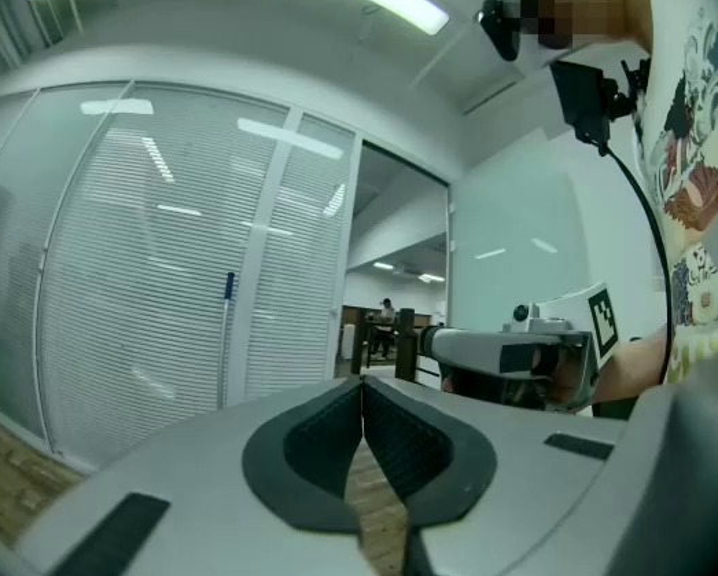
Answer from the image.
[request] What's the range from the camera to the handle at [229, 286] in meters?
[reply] About 0.859 meters
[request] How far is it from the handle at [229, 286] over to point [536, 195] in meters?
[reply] About 1.797 meters
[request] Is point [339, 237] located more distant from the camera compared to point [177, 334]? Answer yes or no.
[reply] Yes
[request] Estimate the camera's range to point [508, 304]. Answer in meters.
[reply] About 1.156 meters
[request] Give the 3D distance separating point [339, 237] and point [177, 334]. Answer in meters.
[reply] About 0.998 meters
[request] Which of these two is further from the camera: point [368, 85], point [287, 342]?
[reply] Point [368, 85]
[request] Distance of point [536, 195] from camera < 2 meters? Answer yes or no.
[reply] Yes
